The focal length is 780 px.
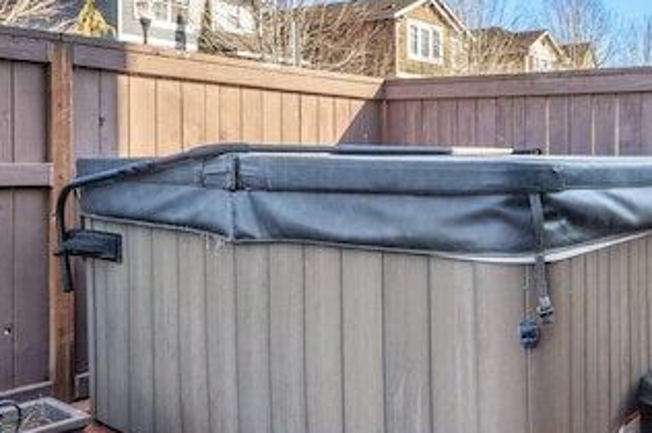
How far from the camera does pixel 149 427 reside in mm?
2907

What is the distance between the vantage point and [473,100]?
4223mm

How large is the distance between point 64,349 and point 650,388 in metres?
2.35

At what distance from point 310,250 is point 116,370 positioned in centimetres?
122

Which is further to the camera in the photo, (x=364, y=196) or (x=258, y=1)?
(x=258, y=1)

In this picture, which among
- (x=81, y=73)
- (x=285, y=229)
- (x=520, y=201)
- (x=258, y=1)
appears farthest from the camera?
(x=258, y=1)

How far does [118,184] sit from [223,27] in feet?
42.1

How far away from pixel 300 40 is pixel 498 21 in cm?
423

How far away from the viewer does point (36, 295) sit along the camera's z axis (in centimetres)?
332

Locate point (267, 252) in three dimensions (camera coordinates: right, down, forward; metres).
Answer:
(-0.17, 0.10, 2.33)

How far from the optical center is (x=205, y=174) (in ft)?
8.11

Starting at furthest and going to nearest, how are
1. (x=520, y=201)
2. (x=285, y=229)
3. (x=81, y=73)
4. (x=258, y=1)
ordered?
(x=258, y=1) → (x=81, y=73) → (x=285, y=229) → (x=520, y=201)

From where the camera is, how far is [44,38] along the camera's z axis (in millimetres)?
3283

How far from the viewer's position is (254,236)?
2320mm

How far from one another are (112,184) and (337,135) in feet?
5.84

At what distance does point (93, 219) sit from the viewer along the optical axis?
3.10 metres

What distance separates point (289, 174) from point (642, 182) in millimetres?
997

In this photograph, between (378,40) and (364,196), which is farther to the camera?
(378,40)

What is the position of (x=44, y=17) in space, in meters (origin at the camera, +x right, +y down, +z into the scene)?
(-3.75, -2.71, 11.13)

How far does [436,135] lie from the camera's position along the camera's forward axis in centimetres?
446

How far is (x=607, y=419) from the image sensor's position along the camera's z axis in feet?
6.57

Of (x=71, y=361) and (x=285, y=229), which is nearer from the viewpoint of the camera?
(x=285, y=229)

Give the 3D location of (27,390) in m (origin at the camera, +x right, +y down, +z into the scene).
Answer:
(-1.16, 0.69, 3.30)
